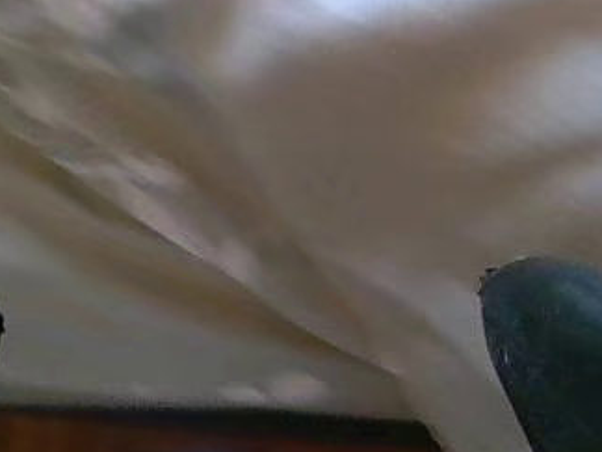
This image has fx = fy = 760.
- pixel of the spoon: Spoon not visible
- rumpled sheet position in the image: [398, 95]
